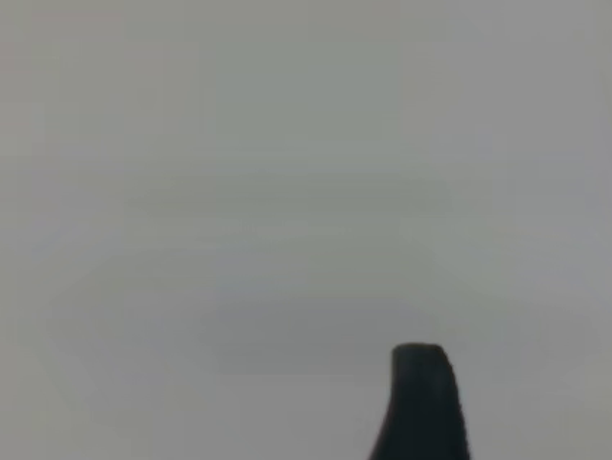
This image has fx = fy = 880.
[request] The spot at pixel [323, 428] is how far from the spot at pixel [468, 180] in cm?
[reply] 16.3 centimetres
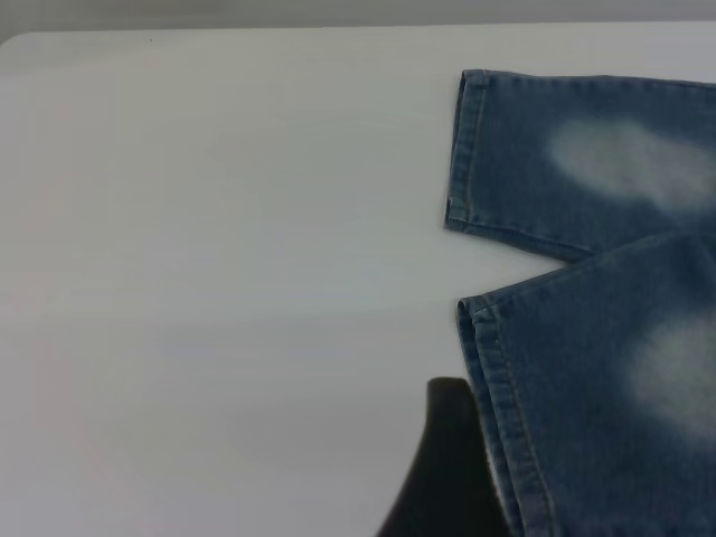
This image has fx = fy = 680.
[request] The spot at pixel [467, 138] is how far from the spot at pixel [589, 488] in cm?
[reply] 31.9 centimetres
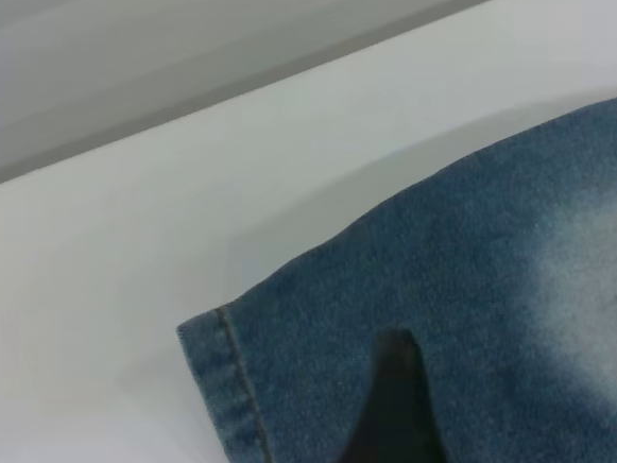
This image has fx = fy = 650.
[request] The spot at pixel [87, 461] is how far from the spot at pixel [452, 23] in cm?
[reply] 26.0 centimetres
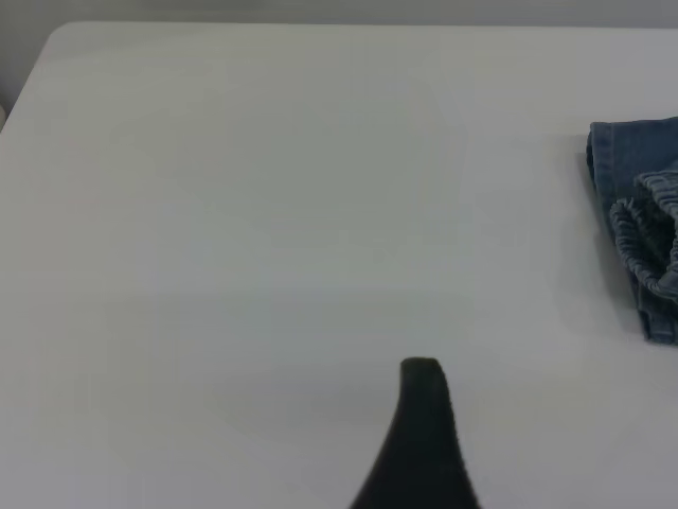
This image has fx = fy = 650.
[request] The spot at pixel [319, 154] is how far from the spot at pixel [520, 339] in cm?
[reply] 24.6 centimetres
